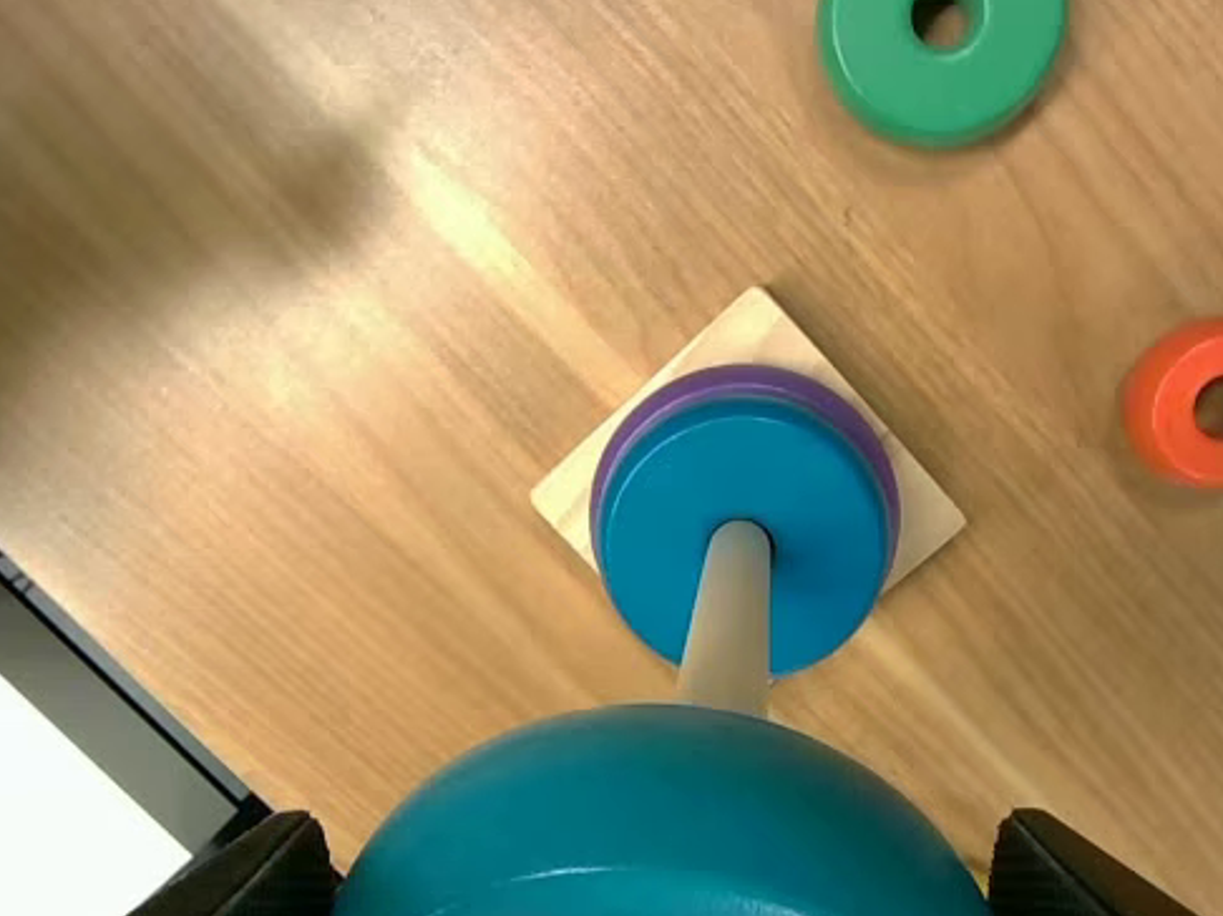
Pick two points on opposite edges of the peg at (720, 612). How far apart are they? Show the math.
True size ≈ 1.4 cm
Edges: (692, 607), (768, 622)
Apparent size = √((768 - 692)² + (622 - 607)²) = 77 px
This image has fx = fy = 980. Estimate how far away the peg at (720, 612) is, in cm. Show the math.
Distance = focal length · true size / apparent size = 980 · 1.4 / 77 = 17.8 cm
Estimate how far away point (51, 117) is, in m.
0.270
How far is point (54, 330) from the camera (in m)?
0.285
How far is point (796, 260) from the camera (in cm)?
26.1
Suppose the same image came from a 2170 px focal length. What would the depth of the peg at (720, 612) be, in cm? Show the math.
Distance = focal length · true size / apparent size = 2170 · 1.4 / 77 = 39.5 cm
